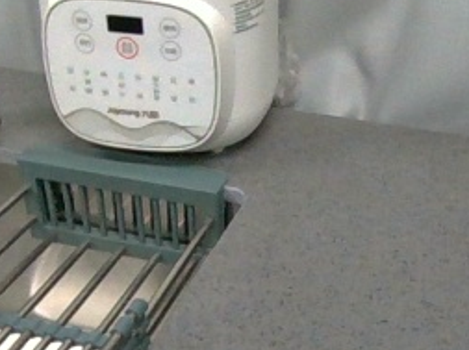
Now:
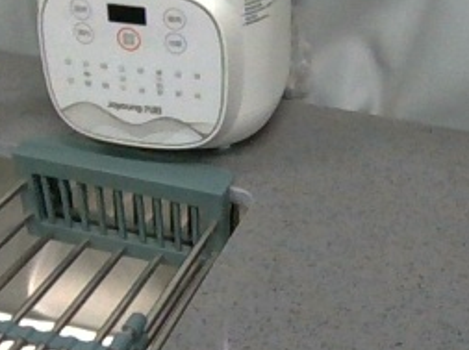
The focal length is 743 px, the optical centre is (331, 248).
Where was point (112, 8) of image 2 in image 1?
[111, 19]
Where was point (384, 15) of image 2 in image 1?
[367, 26]
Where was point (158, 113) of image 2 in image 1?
[155, 118]
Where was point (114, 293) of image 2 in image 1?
[114, 291]
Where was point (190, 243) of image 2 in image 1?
[186, 241]
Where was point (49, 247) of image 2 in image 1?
[51, 249]
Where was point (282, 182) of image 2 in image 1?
[273, 181]
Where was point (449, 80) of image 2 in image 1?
[429, 85]
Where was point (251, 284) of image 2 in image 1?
[245, 271]
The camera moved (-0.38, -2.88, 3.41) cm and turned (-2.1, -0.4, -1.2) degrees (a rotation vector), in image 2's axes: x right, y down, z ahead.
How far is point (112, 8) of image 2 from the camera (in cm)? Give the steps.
In image 1: (111, 19)
Lens distortion: small
Without the rotation = (111, 19) rotated by (2.1, 0.4, 1.2) degrees = (119, -15)
Parallax in y = -15 - 8 = -23 px
Pixels from centre = -15 - 248 = -263 px
Depth = (focal length * move down - pixels from centre * move ahead) / parallax = (743 * (-2.88) - (-263) * 3.41) / (-23) = (-2139.84 - (-896.83)) / (-23) = -1243.01 / (-23) = 54.0 cm
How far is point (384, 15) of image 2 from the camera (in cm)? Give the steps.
In image 1: (367, 26)
Lens distortion: small
Without the rotation = (367, 26) rotated by (2.1, 0.4, 1.2) degrees = (378, -3)
Parallax in y = -3 - 15 = -18 px
Pixels from centre = -3 - 248 = -251 px
Depth = (focal length * move down - pixels from centre * move ahead) / parallax = (743 * (-2.88) - (-251) * 3.41) / (-18) = (-2139.84 - (-855.91)) / (-18) = -1283.93 / (-18) = 71.3 cm
